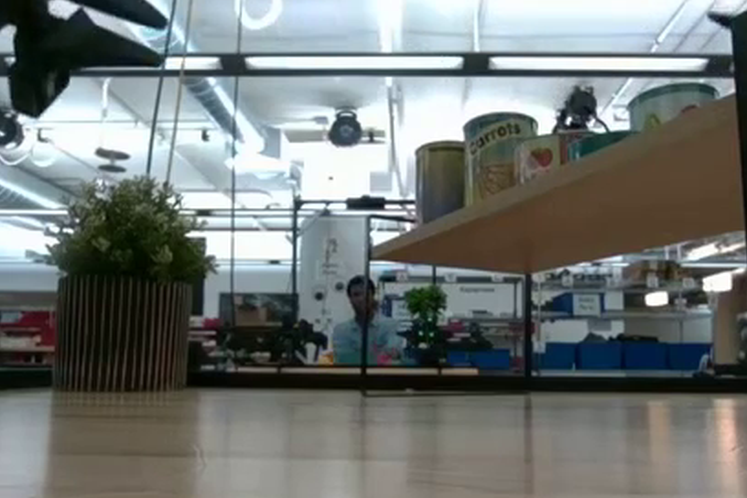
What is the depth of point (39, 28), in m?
0.41
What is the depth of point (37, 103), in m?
0.45
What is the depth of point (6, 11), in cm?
39.3
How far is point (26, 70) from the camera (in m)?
0.44
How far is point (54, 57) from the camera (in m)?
0.40
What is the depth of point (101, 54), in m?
0.41
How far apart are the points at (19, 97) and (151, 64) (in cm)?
9.9
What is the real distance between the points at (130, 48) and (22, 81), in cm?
7.8
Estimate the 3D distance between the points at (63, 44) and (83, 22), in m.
0.03
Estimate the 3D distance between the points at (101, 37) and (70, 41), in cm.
2.0
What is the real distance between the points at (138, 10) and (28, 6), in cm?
8.9
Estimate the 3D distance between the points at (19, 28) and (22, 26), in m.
0.003
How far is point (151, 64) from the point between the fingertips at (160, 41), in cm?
1.8
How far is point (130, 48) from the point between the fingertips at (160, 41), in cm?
2.4
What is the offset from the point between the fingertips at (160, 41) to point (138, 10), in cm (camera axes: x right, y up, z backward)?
-0.4, 1.0, 2.5
